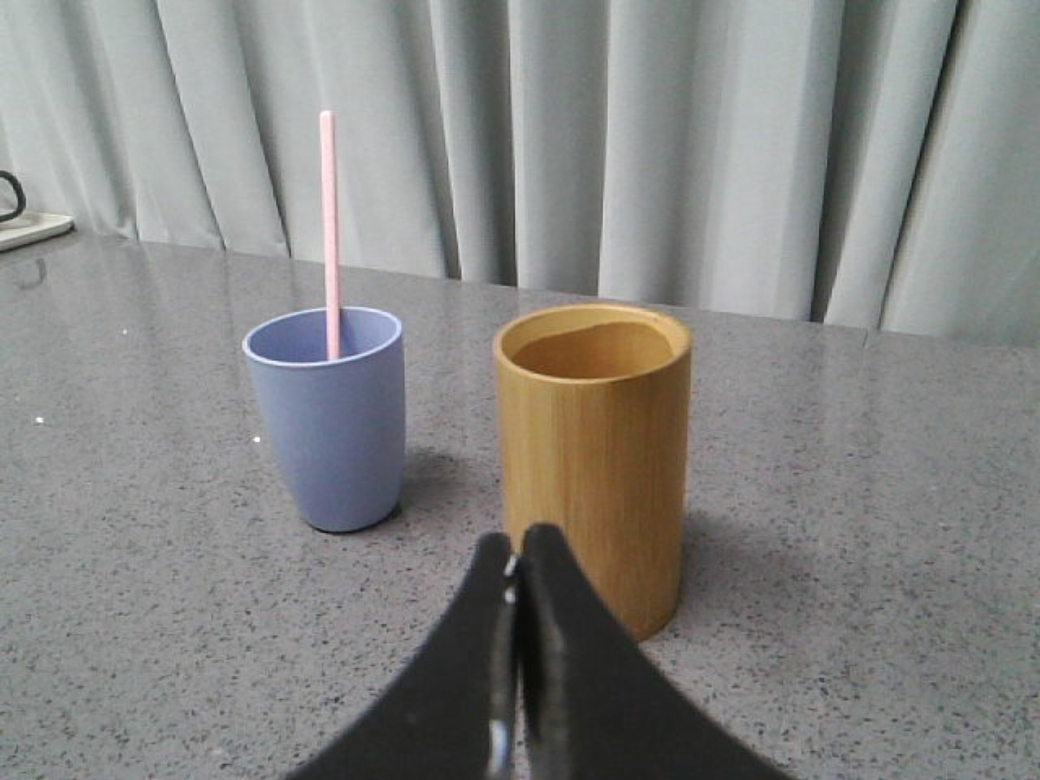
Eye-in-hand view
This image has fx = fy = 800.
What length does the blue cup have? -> 11.9 cm.
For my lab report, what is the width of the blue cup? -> I'd put it at 6.9 cm.
